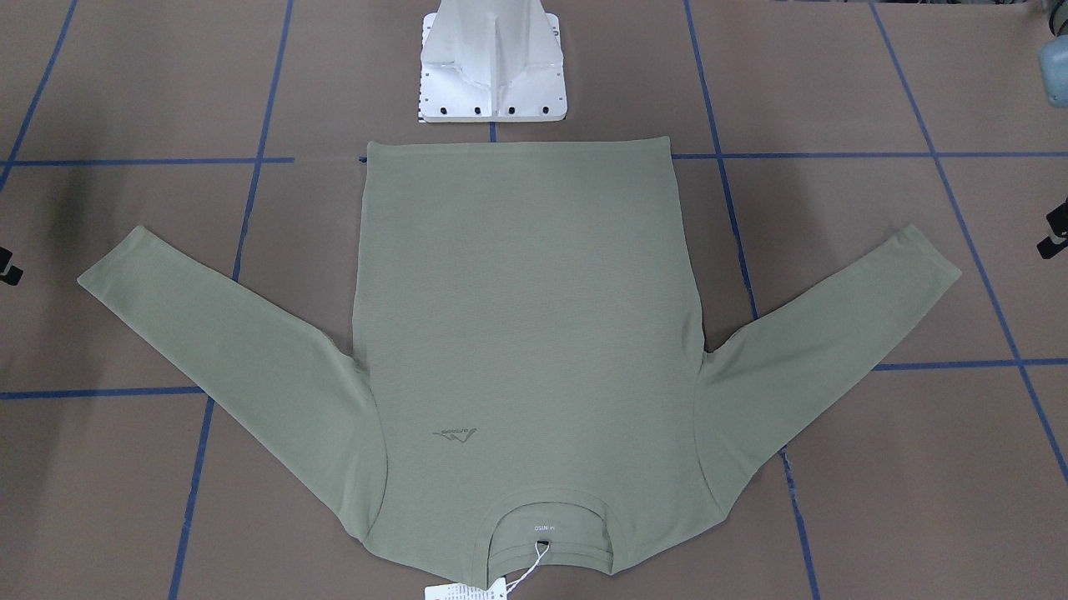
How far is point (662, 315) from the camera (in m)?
0.88
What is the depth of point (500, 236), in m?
0.92
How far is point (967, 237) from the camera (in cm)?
97.4
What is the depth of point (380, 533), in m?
0.73
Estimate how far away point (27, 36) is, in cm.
106.6
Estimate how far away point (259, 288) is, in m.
0.88
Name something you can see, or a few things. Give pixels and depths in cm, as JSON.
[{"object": "olive green long-sleeve shirt", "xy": [528, 335], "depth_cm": 86.0}, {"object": "white paper price tag", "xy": [497, 590], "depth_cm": 71.4}]
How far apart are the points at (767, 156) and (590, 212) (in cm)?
34.7
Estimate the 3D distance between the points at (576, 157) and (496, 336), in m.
0.36
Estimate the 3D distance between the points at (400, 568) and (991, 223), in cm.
109.5
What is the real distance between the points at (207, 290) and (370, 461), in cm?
37.0
